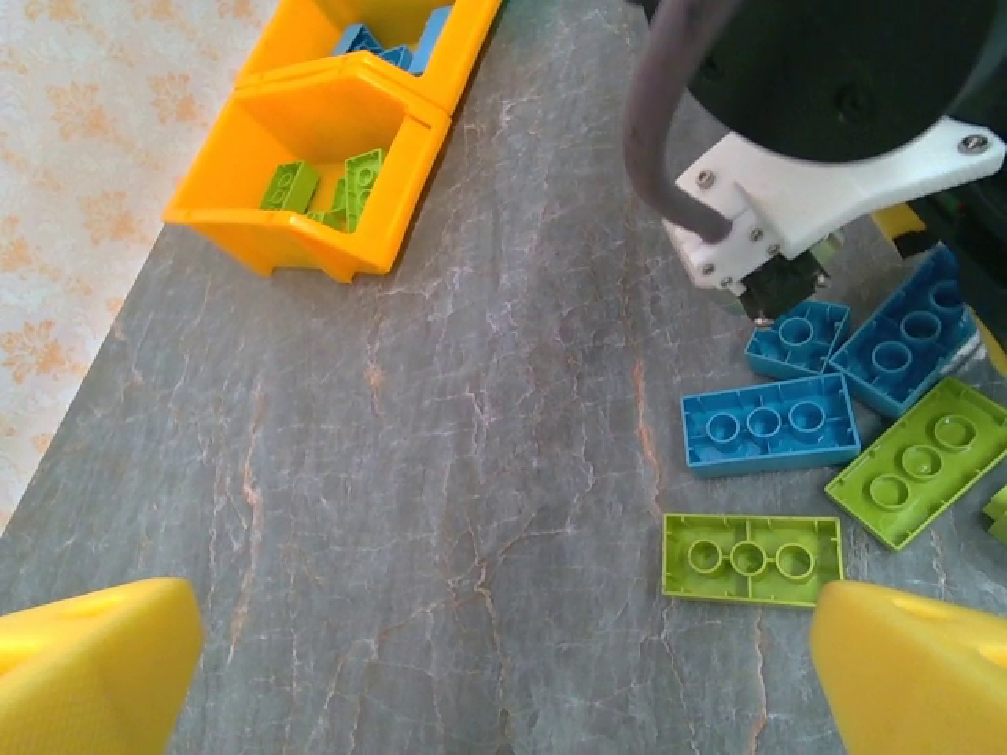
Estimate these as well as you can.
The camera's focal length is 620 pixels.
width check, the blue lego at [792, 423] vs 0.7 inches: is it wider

yep

